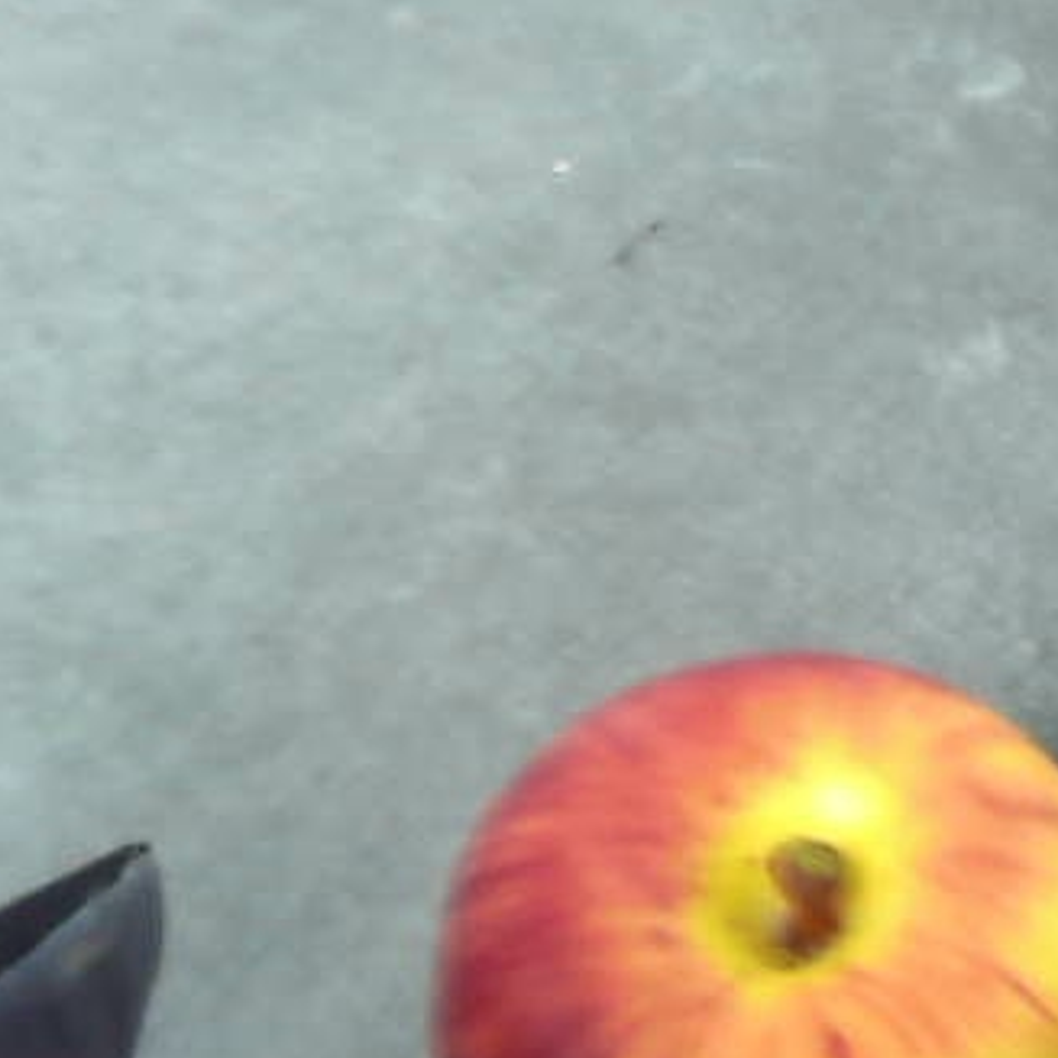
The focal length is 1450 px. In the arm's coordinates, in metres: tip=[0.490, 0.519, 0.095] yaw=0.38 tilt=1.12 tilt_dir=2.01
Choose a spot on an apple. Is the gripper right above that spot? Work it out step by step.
Apple: at (800, 1014)
Going straight down, the gripper lands at: (681, 885)
Gap right in the image ≈ 0.011 m
Gap up in the image ≈ -0.016 m
Image right, in the arm's axes = (cos(yaw), sin(yaw)) = (cos(0.38), sin(0.38)) = (0.929, 0.371)
Image up, in the arm's axes = (-sin(yaw), cos(yaw)) = (-0.371, 0.929)
Move = gap right * image right + gap up * image up = 0.011 * (0.929, 0.371) + (-0.016) * (-0.371, 0.929) = (0.016, -0.011) m
Goal = tip + move = (0.490, 0.519) + (0.016, -0.011) = (0.506, 0.508) m
Length of the move = sqrt(0.016^2 + (-0.011)^2) = 0.019 m
Lined up (within 0.02 m)? 0.019 < 0.02, so yes
